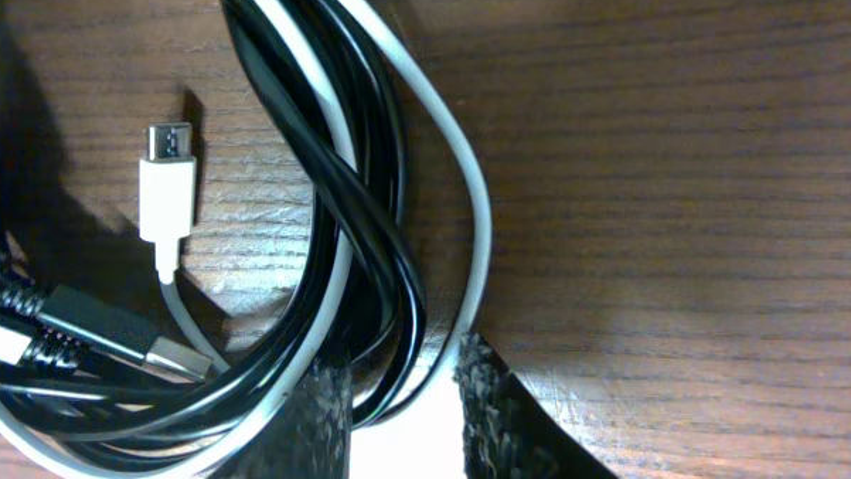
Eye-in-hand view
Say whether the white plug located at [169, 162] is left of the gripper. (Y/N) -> Y
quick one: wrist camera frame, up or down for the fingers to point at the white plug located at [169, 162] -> up
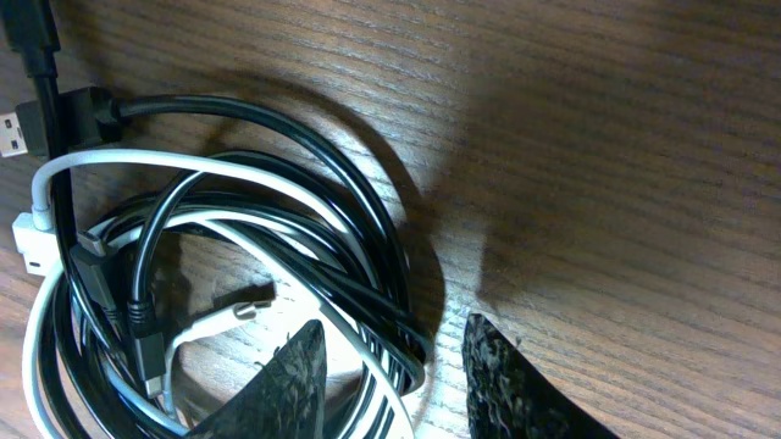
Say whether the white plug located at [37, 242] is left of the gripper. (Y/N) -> Y
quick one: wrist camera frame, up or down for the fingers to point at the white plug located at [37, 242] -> up
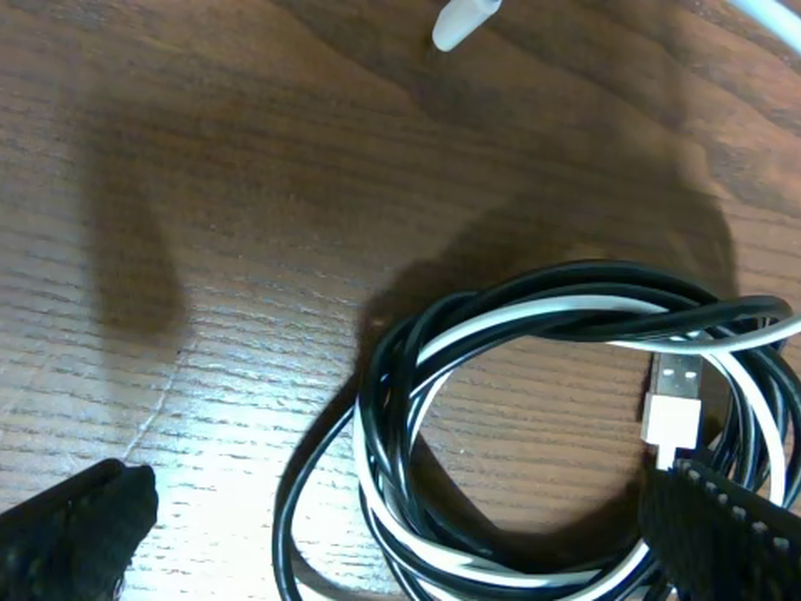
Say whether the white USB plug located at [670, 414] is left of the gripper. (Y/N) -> N
